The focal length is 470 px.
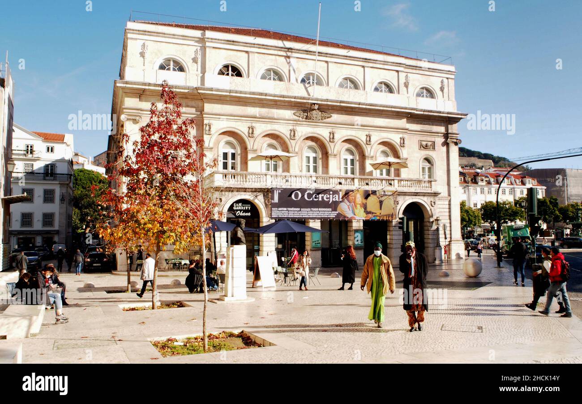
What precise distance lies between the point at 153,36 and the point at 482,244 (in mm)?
55762

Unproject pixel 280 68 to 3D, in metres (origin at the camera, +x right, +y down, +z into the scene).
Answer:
(-0.69, -9.15, 32.12)

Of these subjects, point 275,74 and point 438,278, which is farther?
point 275,74

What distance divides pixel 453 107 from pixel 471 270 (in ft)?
62.2

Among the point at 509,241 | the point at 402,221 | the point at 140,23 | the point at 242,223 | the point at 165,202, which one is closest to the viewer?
the point at 165,202

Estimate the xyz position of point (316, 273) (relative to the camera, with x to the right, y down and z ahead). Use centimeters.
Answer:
(109, 310, 2034)

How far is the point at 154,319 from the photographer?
11.5 m

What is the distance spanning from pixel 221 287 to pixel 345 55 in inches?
857

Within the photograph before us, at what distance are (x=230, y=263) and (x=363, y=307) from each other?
14.2 feet

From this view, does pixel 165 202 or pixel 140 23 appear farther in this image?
pixel 140 23

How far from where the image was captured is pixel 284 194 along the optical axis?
28094 mm

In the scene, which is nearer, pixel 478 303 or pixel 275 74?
pixel 478 303

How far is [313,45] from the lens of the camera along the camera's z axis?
3344cm

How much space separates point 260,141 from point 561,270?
22.0 m

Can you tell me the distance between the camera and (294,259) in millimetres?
22328

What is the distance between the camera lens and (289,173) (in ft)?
94.5

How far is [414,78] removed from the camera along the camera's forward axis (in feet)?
119

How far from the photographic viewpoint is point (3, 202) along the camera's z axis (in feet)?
101

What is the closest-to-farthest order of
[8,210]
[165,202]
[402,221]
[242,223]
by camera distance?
[165,202] → [242,223] → [402,221] → [8,210]

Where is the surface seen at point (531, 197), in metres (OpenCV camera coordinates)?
(10.26, -0.19, 20.08)

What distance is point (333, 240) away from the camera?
31.6 metres

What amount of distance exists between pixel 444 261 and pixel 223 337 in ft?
91.1

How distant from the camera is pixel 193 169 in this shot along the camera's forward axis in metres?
12.7
